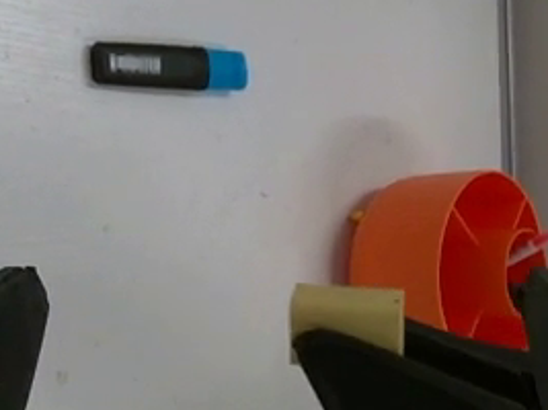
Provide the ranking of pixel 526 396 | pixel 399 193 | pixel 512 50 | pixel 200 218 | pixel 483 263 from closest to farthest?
pixel 526 396 → pixel 200 218 → pixel 483 263 → pixel 399 193 → pixel 512 50

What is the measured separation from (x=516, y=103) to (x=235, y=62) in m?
0.423

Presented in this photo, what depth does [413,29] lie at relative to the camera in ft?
2.188

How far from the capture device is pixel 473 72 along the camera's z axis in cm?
73.2

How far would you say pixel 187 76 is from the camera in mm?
479

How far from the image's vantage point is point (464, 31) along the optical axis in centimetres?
72.5

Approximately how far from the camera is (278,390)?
545 mm

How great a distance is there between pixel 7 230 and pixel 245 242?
0.536ft

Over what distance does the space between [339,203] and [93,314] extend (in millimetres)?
217

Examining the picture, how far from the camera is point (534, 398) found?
9.34 inches

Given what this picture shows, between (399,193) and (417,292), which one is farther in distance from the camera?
(399,193)

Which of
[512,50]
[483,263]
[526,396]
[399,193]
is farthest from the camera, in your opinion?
[512,50]

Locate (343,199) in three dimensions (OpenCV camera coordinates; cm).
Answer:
(5.2, -0.4, 59.8)

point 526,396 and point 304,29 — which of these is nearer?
point 526,396

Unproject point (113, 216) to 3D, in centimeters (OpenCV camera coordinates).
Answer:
(-9.0, 0.6, 45.8)

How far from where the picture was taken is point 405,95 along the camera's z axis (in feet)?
2.156

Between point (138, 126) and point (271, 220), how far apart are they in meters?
0.121

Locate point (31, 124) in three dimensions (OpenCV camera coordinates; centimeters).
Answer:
(-12.6, -4.2, 42.4)

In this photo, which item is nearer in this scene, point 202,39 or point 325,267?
point 202,39

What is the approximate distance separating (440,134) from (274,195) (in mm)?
210

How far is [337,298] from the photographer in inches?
9.13

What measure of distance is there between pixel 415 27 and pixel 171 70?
0.908 feet

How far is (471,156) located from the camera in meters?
0.725
